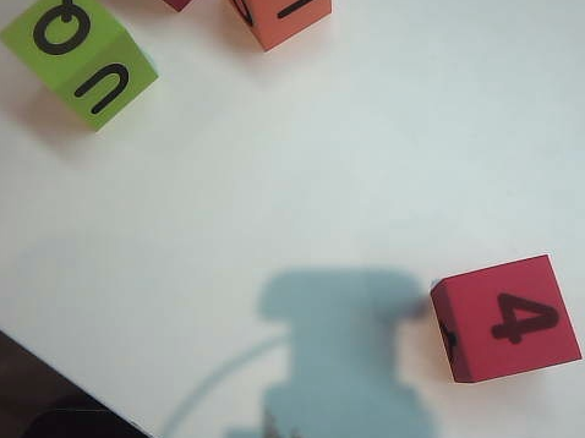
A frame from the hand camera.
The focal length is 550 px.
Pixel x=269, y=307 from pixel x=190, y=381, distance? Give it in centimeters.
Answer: 5.8
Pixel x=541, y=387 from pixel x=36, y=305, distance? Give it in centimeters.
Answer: 28.2
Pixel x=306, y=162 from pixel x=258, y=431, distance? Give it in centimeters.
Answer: 15.4
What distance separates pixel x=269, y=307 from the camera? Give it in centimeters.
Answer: 31.2
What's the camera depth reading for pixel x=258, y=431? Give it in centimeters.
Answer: 29.4
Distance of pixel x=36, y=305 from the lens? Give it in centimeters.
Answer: 32.7
